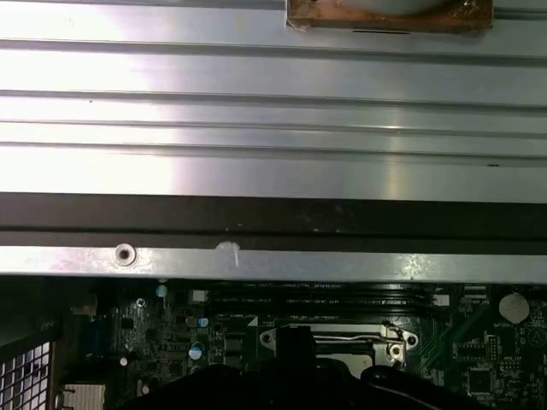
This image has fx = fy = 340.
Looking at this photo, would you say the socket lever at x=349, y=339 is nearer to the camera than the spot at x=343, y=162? yep
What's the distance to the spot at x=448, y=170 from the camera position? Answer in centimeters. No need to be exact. I'd estimate 26cm.
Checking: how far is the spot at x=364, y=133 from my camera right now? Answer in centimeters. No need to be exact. Roughly 26cm from the viewpoint.
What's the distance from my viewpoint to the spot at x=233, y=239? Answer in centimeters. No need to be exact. Approximately 8cm.
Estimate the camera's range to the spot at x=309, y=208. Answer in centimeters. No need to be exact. Depth: 8cm.
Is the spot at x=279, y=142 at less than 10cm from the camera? nope
